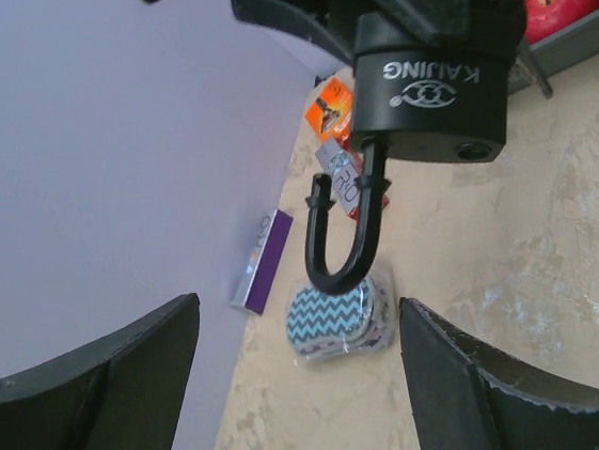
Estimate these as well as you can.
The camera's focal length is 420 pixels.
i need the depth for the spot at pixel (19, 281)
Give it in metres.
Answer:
0.558m
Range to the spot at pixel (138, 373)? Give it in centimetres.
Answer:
10.0cm
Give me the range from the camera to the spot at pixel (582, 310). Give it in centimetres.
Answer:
33.3cm
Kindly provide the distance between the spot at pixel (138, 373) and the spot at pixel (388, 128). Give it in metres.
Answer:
0.102m
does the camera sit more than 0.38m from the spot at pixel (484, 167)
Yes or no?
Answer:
Yes
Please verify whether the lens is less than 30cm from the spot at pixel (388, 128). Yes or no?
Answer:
Yes
